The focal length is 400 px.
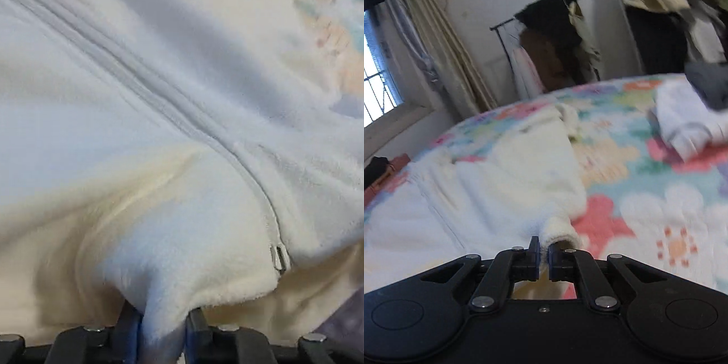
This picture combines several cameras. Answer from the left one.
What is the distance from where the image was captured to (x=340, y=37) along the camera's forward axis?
0.446 m

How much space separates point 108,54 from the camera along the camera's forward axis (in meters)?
0.228

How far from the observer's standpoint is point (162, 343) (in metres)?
0.122

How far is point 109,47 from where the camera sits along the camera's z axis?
0.229 meters

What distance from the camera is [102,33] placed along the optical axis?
0.763ft

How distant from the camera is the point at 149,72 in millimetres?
223

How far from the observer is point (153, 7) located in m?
0.253

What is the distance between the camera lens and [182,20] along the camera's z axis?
25.1cm

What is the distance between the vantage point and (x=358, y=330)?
237 millimetres
